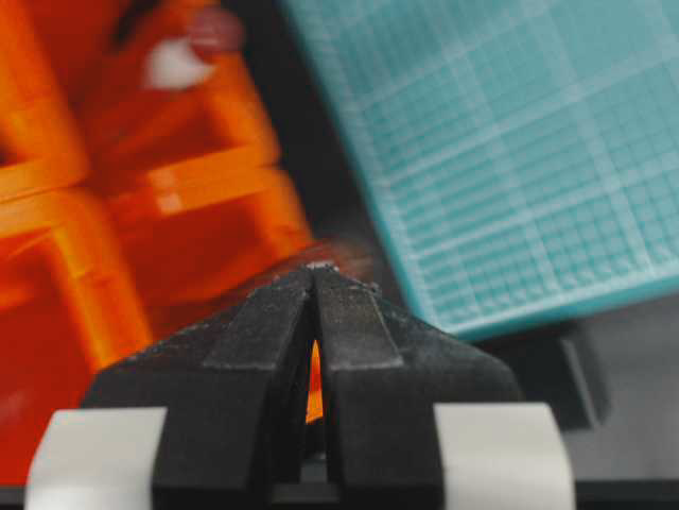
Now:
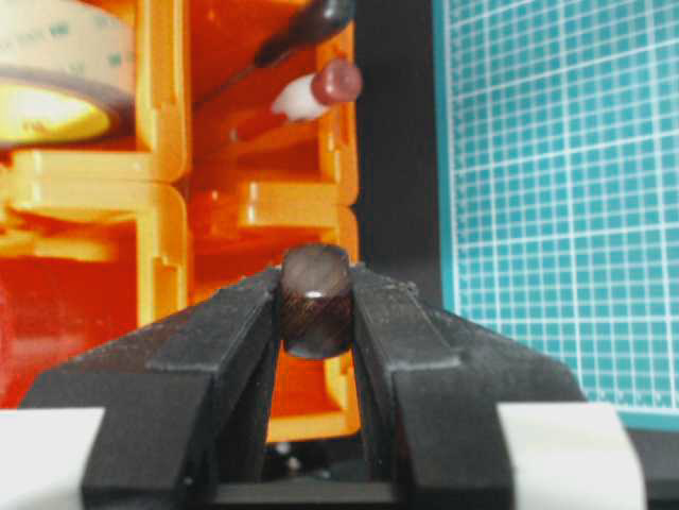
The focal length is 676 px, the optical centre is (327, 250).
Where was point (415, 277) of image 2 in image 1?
[353, 227]
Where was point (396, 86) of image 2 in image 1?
[273, 38]
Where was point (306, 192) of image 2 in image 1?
[224, 161]
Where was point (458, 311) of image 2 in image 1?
[408, 247]
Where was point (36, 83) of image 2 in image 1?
out of view
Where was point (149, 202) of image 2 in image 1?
[55, 213]
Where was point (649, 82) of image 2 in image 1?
out of view
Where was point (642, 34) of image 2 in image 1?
out of view
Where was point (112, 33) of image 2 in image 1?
out of view
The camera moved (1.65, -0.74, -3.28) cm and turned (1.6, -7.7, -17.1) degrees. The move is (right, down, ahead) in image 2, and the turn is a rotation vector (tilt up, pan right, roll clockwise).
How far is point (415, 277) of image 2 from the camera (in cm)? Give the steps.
Same point in image 1: (353, 227)
Lens distortion: small
Without the rotation = (353, 227) rotated by (-1.6, 7.7, 17.1) degrees = (447, 268)
Disparity in x = 447 - 415 = 32 px
Pixels from centre = 447 - 327 = 120 px
Depth = (focal length * move right - pixels from centre * move ahead) / disparity = (676 * 1.65 - 120 * (-3.28)) / 32 = (1115.4 - (-393.6)) / 32 = 1509 / 32 = 47.2 cm
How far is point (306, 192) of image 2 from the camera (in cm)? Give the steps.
Same point in image 1: (224, 161)
Lens distortion: small
Without the rotation = (224, 161) rotated by (-1.6, 7.7, 17.1) degrees = (342, 168)
Disparity in x = 342 - 306 = 36 px
Pixels from centre = 342 - 327 = 15 px
Depth = (focal length * move right - pixels from centre * move ahead) / disparity = (676 * 1.65 - 15 * (-3.28)) / 36 = (1115.4 - (-49.2)) / 36 = 1164.6 / 36 = 32.3 cm
